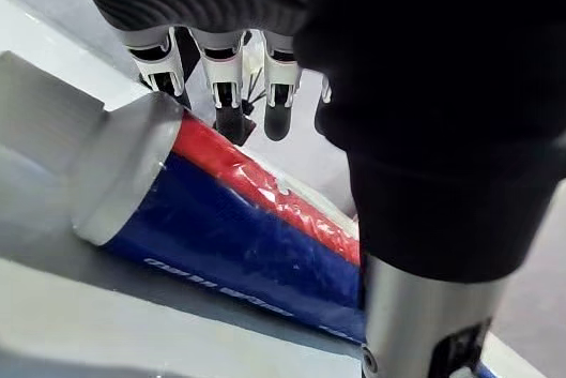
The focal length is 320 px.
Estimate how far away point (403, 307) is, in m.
0.067
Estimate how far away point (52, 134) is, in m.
0.092
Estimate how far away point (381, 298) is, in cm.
7.0
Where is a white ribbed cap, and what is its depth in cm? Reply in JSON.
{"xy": [19, 105], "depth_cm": 8.7}
